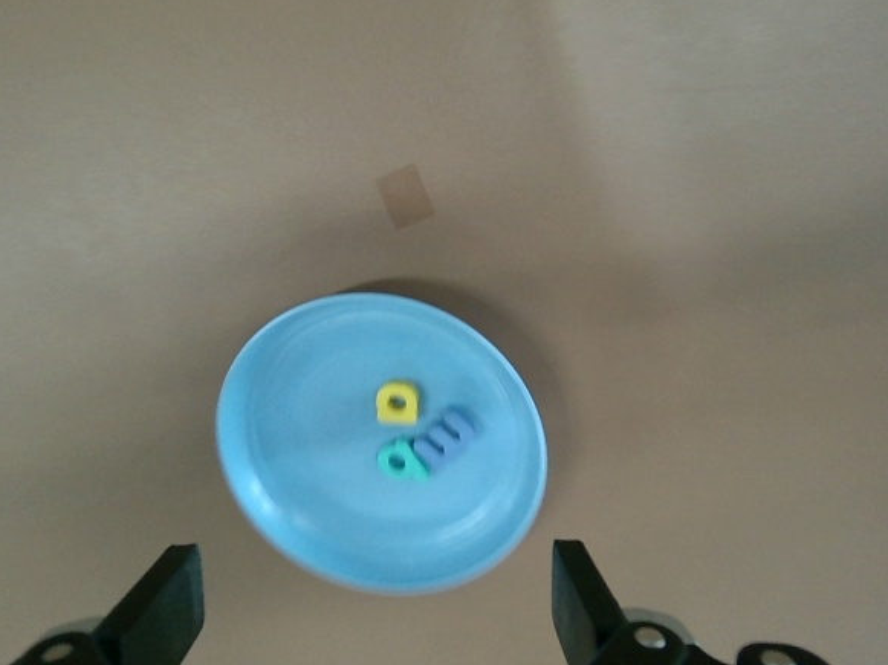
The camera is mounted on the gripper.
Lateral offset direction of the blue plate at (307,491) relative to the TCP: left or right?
Left
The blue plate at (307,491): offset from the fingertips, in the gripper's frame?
Left: 2.4 inches, down: 2.5 inches and forward: 8.5 inches
